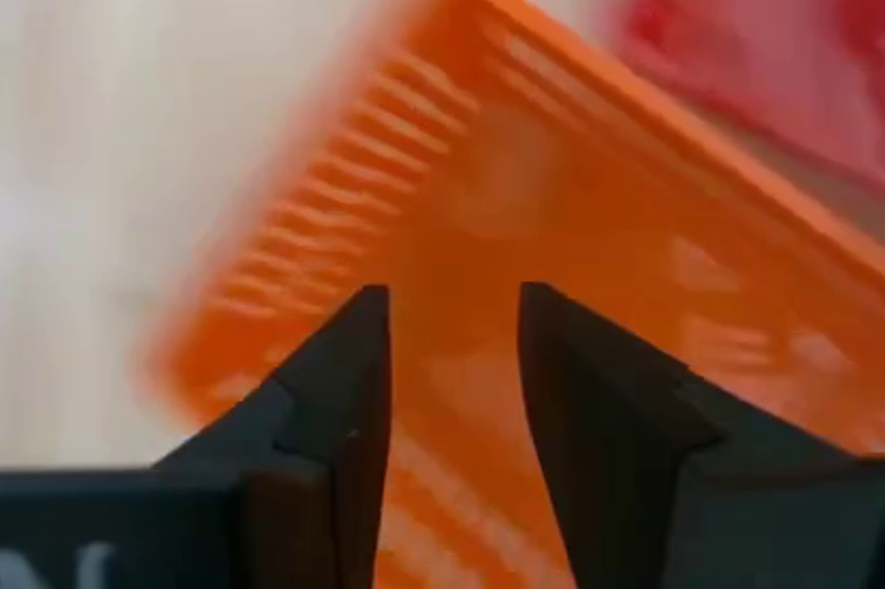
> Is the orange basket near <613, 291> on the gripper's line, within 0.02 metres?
No
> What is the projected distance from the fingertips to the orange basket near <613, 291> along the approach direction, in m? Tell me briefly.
Roughly 0.044 metres ahead of the tips.
